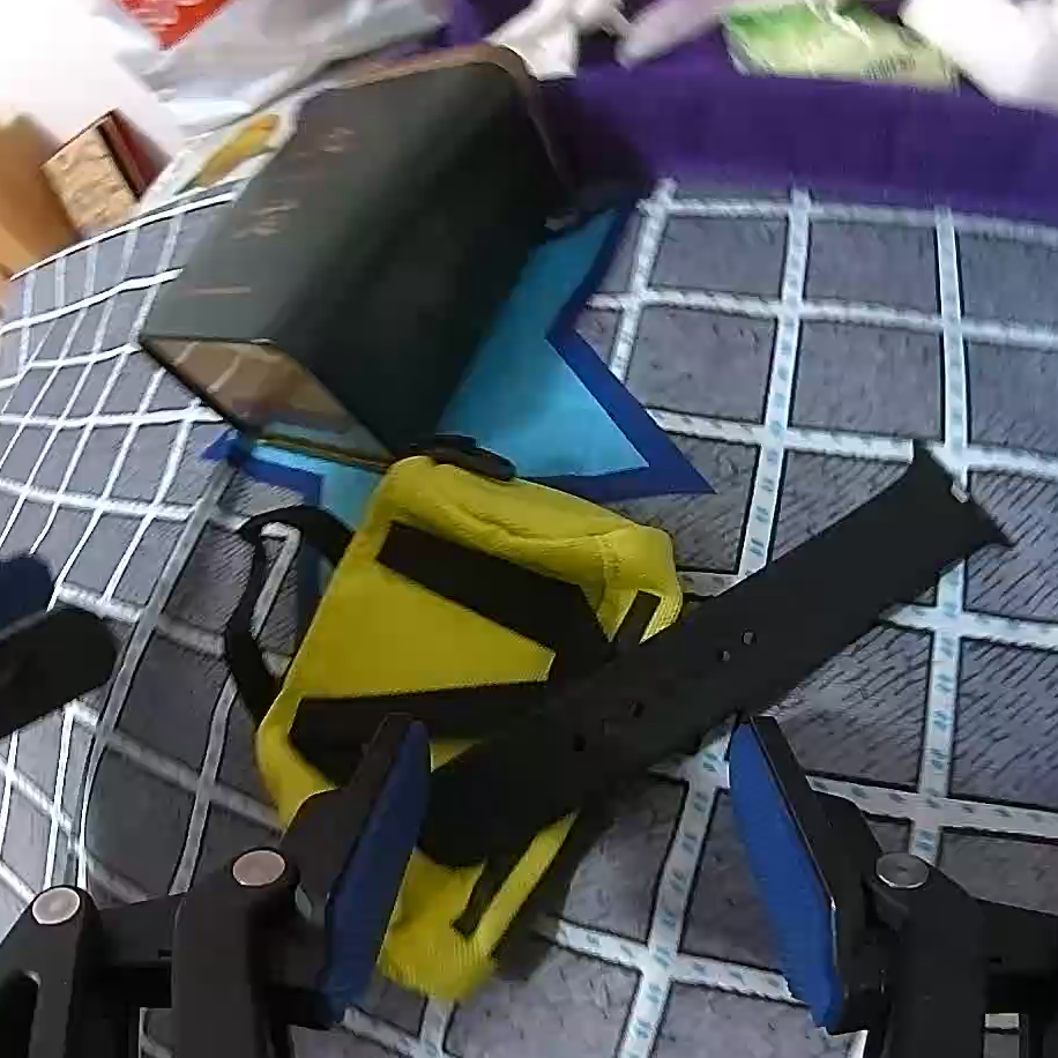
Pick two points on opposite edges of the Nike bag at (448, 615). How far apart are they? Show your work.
Physical span ≈ 6.1 cm
Endpoints: (392, 466), (493, 731)
Span in the image = √((493 − 392)² + (731 − 466)²) = 284 px
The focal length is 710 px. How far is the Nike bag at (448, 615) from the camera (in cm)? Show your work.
Distance from the camera = focal length × physical span ÷ span in the image = 710 × 6.1 ÷ 284 = 15.2 cm
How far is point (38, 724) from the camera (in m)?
0.20
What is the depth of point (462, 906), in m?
0.12
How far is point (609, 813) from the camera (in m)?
0.13
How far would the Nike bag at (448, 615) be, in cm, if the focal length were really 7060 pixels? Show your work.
Distance from the camera = focal length × physical span ÷ span in the image = 7060 × 6.1 ÷ 284 = 151.6 cm
